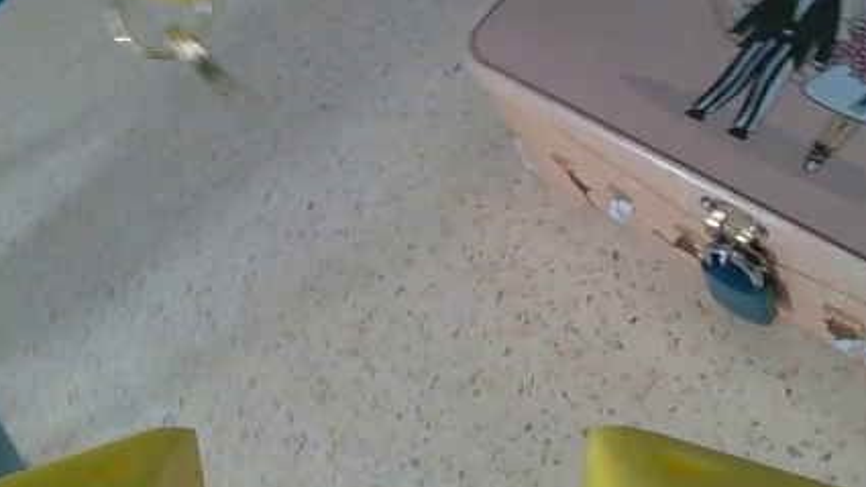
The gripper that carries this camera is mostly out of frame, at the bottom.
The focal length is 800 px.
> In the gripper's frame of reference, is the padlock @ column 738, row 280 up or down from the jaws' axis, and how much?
Down by 8.3 centimeters
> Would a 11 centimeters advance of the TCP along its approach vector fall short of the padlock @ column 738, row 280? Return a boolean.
True
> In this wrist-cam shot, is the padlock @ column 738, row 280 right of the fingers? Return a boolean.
True
